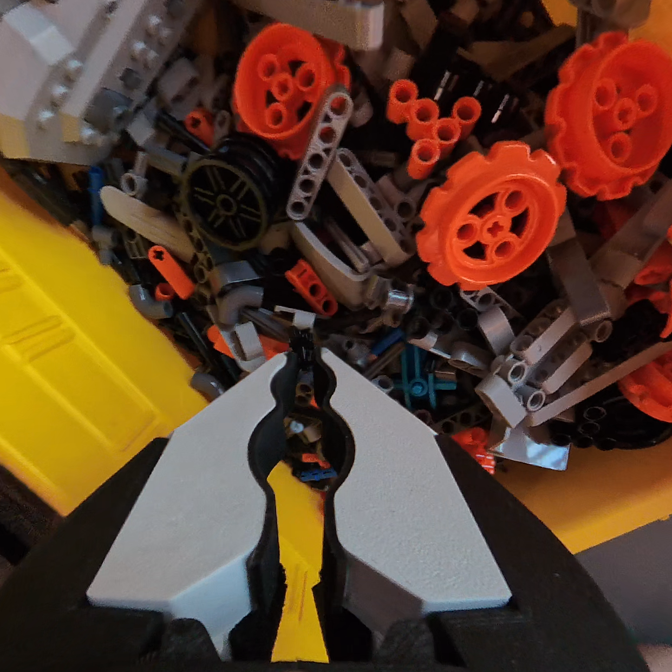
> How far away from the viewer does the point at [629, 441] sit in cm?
18.1 centimeters.
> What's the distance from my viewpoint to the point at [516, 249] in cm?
13.2 centimeters.
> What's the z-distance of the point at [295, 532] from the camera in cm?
19.0 centimeters.
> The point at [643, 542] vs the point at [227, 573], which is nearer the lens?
The point at [227, 573].
